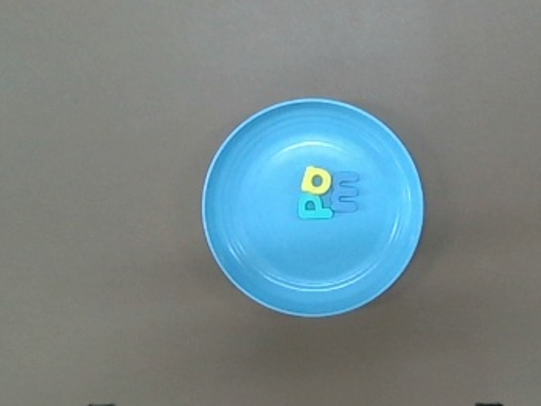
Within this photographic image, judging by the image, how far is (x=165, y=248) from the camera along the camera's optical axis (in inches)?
22.72

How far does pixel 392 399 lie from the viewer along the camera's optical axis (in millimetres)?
580

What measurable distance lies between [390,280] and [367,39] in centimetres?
21.7

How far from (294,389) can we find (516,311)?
0.227m

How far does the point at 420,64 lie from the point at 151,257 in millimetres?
305

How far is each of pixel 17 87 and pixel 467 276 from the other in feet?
1.467

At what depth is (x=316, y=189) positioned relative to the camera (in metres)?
0.548

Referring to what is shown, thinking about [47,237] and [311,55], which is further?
[47,237]

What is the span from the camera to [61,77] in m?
0.561

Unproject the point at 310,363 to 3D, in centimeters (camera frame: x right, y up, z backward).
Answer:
(3.9, -15.4, -58.2)

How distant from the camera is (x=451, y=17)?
52.1 cm

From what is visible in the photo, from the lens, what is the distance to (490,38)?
20.46 inches

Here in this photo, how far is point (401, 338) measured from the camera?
570 mm

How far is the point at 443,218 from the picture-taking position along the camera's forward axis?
1.800 feet

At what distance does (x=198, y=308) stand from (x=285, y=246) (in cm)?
10.4

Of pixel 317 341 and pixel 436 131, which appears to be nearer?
pixel 436 131

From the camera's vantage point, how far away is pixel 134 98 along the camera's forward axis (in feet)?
1.831

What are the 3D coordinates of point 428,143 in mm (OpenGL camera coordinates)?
(145, 54, -540)

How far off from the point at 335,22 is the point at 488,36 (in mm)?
139

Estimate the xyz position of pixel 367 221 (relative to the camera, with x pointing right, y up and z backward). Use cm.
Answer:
(9.0, -1.7, -54.8)

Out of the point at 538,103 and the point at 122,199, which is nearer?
the point at 538,103
